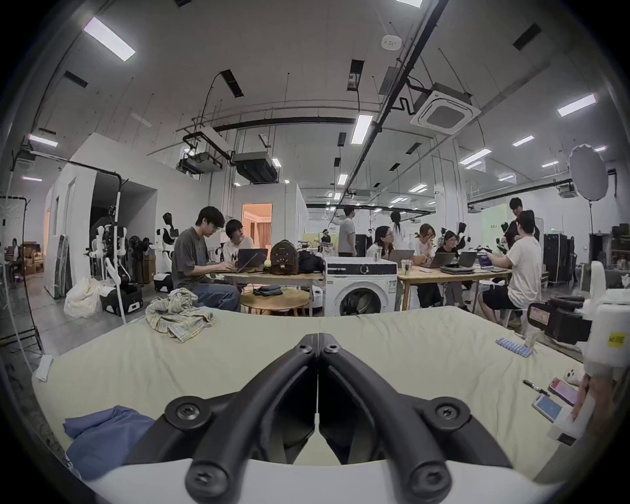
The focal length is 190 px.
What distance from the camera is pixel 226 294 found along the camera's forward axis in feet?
4.526

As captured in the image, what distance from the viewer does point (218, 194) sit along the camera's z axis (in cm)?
555.2

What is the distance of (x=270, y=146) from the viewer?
255.53 inches

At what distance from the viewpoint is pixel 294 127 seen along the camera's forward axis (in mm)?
5654

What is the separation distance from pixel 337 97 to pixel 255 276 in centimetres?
525.1

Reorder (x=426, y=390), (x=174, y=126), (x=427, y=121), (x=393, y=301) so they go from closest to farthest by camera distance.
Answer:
(x=426, y=390)
(x=393, y=301)
(x=427, y=121)
(x=174, y=126)

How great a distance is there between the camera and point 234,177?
6038 mm

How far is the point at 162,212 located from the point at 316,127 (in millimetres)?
5629

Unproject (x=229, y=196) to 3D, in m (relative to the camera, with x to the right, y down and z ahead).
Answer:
(-3.010, -1.980, 5.945)

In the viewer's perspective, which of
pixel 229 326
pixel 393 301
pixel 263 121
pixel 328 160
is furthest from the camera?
pixel 328 160

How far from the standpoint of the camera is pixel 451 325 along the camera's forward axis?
0.776 m

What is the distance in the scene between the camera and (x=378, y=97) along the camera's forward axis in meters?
3.794

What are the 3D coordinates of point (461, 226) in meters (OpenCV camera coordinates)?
(3.346, -0.591, 3.408)

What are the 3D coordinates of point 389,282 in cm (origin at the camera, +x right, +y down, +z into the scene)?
(59.6, 24.1, 141.1)

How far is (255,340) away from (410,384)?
0.619 meters

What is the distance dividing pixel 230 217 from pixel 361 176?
6065mm

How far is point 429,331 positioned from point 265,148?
7.952 metres

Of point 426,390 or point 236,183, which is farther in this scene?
point 236,183

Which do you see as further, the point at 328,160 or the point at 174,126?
the point at 328,160

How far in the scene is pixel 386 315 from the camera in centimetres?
103.8

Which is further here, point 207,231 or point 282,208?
point 282,208

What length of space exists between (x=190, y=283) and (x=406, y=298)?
184.6 centimetres

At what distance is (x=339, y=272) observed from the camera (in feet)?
4.638
